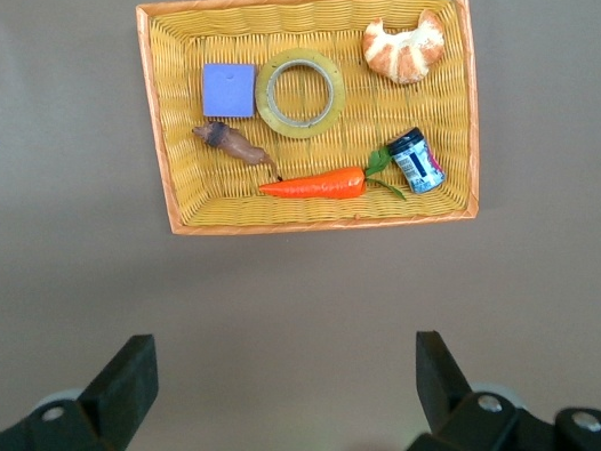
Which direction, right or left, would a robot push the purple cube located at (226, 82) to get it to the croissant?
right
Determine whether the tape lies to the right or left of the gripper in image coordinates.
left
